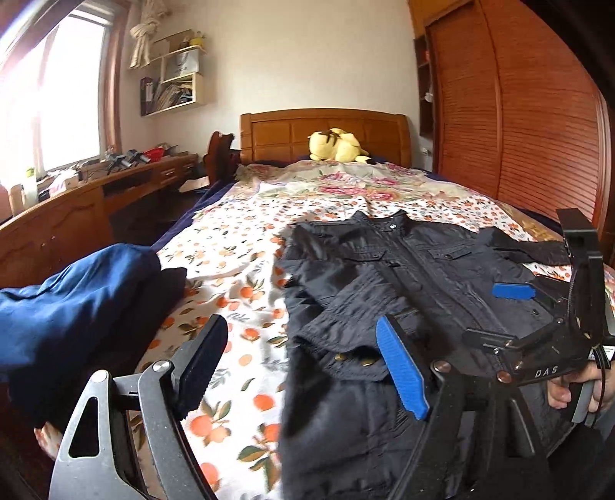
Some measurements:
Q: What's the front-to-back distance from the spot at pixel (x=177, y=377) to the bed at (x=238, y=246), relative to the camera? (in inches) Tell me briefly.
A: Estimated 18.3 inches.
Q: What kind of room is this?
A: It is a bedroom with wooden furniture and a large window.
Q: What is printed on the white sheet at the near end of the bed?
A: Orange fruit and green leaves
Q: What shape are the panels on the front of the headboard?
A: Rectangular
